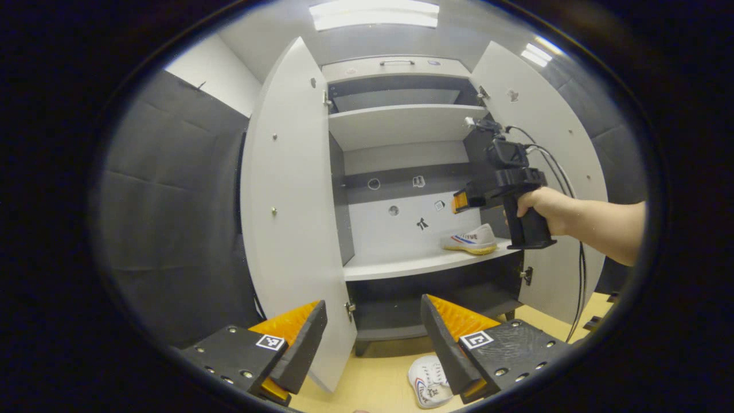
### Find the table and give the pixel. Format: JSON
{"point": null}

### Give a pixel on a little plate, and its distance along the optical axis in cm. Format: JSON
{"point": null, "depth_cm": null}

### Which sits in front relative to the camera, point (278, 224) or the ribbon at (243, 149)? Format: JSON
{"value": null}

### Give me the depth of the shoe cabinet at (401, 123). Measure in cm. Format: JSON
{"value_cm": 50.4}

